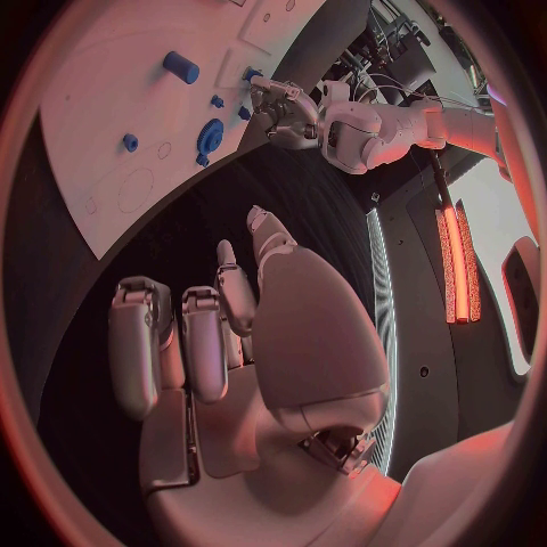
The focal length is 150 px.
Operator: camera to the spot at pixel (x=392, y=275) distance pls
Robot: I'd say 54.6 in.
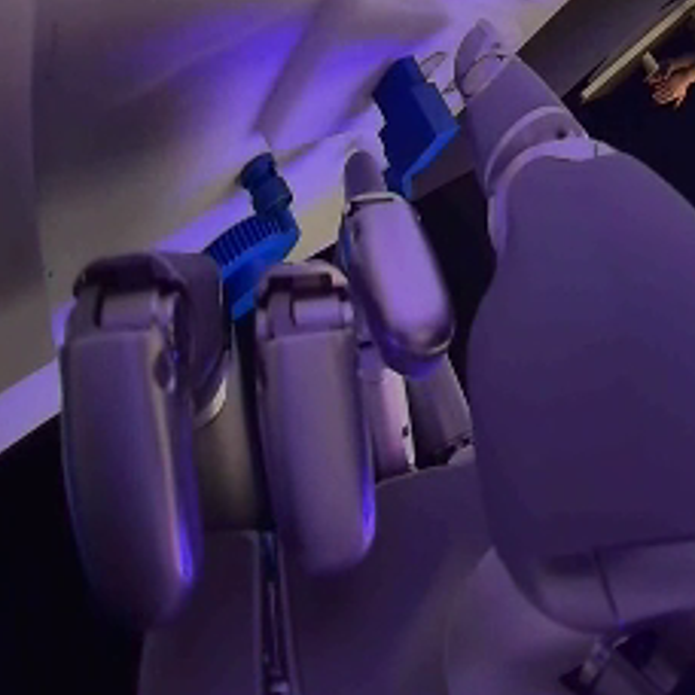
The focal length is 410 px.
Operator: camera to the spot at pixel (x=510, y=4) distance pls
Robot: I'd say 5.3 in.
